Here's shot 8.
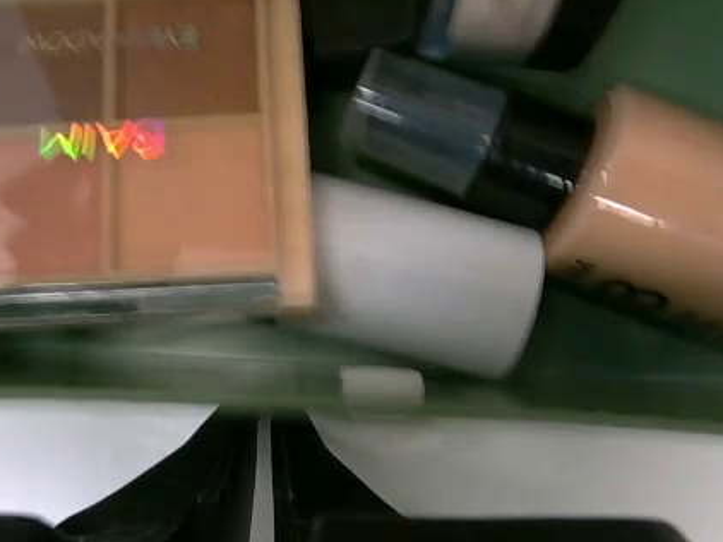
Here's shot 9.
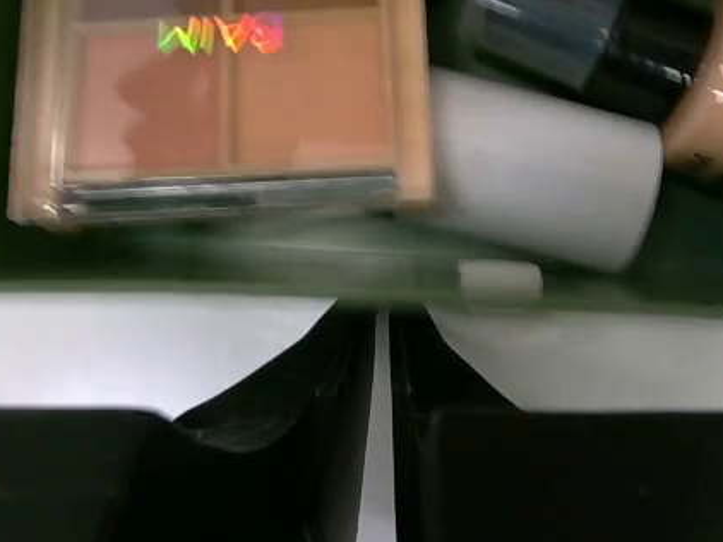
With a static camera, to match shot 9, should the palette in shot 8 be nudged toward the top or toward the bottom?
Toward the top

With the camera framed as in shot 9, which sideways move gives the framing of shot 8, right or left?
Right

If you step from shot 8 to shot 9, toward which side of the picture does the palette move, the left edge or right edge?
Right edge

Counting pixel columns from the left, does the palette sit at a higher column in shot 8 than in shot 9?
No

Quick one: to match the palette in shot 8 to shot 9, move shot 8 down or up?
Up

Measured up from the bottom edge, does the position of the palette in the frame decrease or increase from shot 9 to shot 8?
Decrease

